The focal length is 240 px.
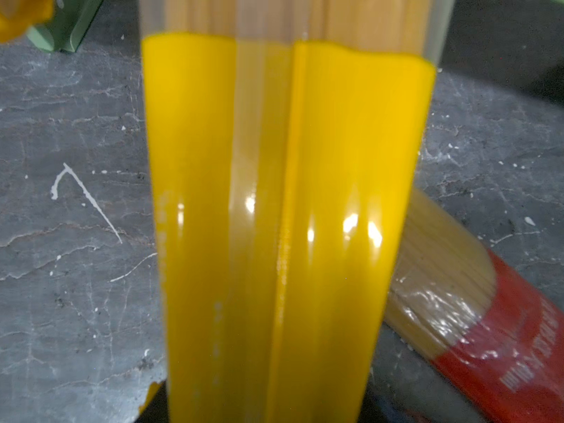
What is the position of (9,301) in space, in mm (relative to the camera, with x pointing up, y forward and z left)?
(-53, 135, 170)

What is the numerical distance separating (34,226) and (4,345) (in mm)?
69

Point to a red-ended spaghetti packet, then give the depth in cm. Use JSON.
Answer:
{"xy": [490, 330], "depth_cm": 15.5}

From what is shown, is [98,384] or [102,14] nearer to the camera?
[98,384]

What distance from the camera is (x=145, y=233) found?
0.158 m

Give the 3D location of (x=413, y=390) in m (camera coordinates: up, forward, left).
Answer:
(-0.112, 0.167, -0.087)

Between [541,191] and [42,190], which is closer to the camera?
[42,190]

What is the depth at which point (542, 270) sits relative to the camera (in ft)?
0.676

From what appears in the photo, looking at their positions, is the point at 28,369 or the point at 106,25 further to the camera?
the point at 106,25

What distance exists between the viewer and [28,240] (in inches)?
5.68

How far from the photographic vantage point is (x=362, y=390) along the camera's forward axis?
6.3cm

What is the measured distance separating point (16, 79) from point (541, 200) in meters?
0.437

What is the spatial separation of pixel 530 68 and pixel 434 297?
258 millimetres

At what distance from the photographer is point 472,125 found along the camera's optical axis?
22.8 cm

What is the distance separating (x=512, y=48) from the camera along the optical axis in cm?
25.9

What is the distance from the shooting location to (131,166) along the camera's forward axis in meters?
0.166

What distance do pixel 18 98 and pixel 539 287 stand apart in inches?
16.63

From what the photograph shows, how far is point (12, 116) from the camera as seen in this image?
0.159m
